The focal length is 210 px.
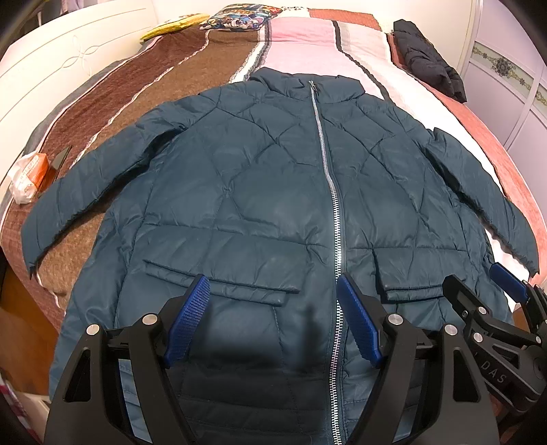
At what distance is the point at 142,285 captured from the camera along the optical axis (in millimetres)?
147

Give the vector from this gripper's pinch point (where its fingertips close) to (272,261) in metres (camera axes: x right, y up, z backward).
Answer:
(0.001, 0.005, -0.038)

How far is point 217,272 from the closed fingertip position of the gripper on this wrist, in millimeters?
52

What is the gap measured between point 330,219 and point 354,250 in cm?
3.6

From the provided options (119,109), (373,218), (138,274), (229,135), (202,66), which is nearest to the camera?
(138,274)

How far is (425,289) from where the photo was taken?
0.528 feet

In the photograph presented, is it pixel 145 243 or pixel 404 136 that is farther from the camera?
pixel 404 136

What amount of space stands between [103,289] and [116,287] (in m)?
0.014

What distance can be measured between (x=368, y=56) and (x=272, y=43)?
495 millimetres

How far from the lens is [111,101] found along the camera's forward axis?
16.27 inches

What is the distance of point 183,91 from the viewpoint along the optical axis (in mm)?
399

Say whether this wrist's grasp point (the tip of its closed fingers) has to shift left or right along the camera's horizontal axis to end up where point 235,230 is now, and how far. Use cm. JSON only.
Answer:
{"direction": "left", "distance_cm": 3.2}

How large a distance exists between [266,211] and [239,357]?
128mm

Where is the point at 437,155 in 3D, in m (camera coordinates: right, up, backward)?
(0.270, 0.111, -0.253)

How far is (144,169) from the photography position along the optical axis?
23.0 cm

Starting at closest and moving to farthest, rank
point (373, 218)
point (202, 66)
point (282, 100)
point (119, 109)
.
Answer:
point (373, 218) < point (282, 100) < point (119, 109) < point (202, 66)

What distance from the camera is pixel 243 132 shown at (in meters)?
0.266

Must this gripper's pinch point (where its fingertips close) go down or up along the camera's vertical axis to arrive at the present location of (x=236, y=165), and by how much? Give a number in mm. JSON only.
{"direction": "up", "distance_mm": 101}

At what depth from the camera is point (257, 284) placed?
0.516ft

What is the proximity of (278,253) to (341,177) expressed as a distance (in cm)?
12.3

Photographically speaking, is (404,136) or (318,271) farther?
(404,136)

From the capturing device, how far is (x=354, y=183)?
0.225 meters

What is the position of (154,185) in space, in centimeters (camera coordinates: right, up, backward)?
(-13.6, 4.5, -21.3)

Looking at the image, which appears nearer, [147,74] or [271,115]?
[271,115]

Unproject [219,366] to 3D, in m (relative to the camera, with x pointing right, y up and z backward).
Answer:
(-0.038, -0.104, -0.127)

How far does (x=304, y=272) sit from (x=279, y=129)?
206 millimetres

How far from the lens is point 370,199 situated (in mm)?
211
